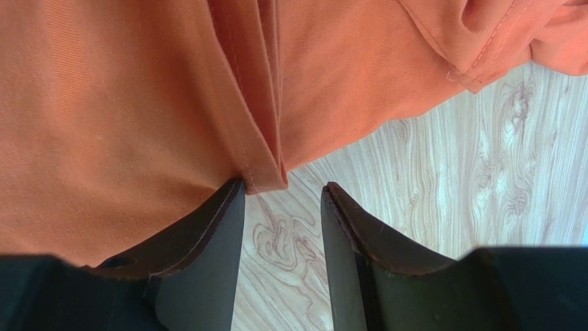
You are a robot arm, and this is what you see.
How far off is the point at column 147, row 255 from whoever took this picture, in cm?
The point at column 147, row 255 appears at a camera distance of 7.9 cm.
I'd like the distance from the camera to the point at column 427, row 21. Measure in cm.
From the lens, the point at column 427, row 21 is about 15.6 cm away.
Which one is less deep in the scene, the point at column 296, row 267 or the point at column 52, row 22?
Looking at the point at column 296, row 267 and the point at column 52, row 22, the camera sits closer to the point at column 52, row 22.
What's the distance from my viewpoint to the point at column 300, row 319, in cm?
Measured from the camera, the point at column 300, row 319 is 24.5 cm away.
